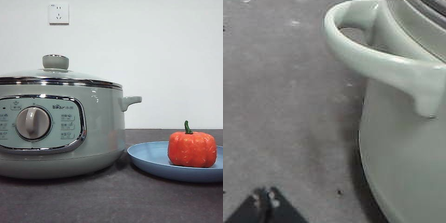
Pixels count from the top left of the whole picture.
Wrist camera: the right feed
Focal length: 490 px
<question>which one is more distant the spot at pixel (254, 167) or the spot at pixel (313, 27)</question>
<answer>The spot at pixel (313, 27).</answer>
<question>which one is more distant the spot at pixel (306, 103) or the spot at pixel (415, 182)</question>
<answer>The spot at pixel (306, 103).</answer>
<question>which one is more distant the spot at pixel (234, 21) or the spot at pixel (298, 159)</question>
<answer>The spot at pixel (234, 21).</answer>
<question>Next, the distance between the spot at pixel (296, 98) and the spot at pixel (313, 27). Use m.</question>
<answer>~0.141 m.</answer>
